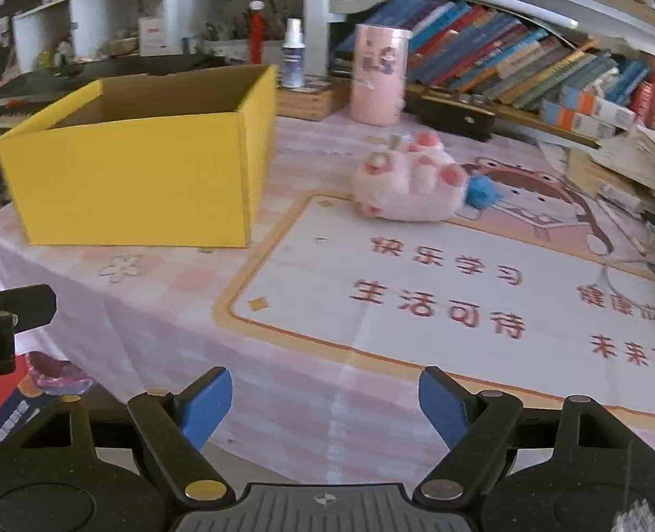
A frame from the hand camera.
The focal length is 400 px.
Question: Is it the spot at pixel (296, 454) or the spot at pixel (99, 92) that's closer to the camera?
Answer: the spot at pixel (296, 454)

Question: depth of the spot at pixel (51, 175)
Answer: about 28.1 cm

Question: The spot at pixel (248, 167) — depth?
Answer: about 30.8 cm

Question: the depth at the spot at pixel (363, 0)?
Answer: about 63.4 cm

Question: Distance of the spot at pixel (227, 135) from the lens?
Answer: about 27.2 cm

Question: So how far away from us is the spot at pixel (489, 306) in this picture?
Answer: about 29.5 cm

